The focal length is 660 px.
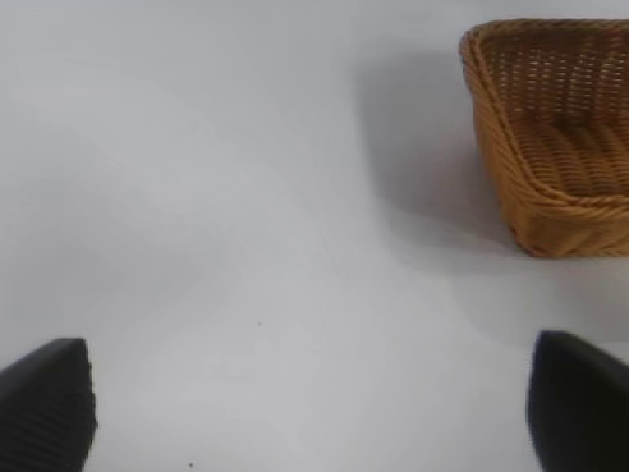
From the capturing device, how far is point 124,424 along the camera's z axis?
0.375 metres

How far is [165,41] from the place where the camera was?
2.023ft

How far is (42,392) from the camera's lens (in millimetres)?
104

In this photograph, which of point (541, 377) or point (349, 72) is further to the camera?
point (349, 72)

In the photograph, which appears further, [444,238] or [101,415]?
[444,238]

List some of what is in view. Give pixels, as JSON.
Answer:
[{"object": "basket", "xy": [566, 195]}]

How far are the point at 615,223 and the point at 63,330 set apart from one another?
344 millimetres

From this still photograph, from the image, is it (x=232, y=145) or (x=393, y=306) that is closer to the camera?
(x=393, y=306)

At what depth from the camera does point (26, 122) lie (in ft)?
1.770

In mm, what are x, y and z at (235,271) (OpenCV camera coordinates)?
(-54, 24, 450)

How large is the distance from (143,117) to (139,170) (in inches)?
2.48

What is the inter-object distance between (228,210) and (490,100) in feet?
0.654

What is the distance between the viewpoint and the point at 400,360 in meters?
0.409

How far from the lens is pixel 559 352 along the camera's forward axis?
0.111 m

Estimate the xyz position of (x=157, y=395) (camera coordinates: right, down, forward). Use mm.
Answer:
(-92, 94, 388)

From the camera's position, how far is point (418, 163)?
52.6cm

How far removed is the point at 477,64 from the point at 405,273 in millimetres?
155

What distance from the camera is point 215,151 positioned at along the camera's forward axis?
1.726 feet
